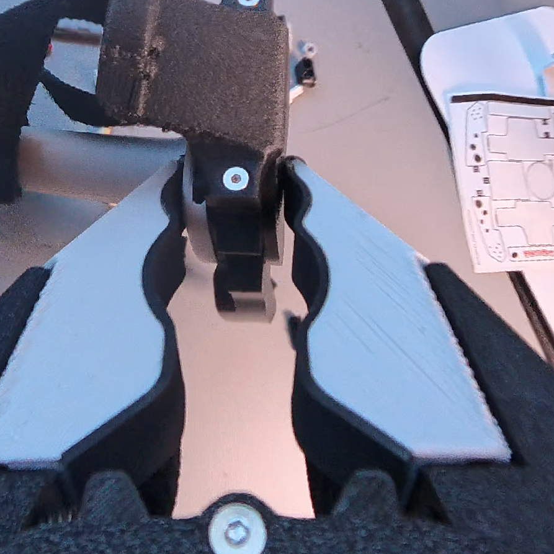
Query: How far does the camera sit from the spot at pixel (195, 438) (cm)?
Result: 20.8 centimeters
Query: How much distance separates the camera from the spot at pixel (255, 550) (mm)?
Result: 56 millimeters
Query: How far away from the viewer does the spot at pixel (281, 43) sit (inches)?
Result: 4.4 inches
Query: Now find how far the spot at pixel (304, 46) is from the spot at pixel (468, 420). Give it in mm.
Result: 240 millimeters
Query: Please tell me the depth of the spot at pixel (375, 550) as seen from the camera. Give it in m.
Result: 0.055 meters
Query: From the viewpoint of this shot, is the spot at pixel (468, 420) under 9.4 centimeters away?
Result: Yep
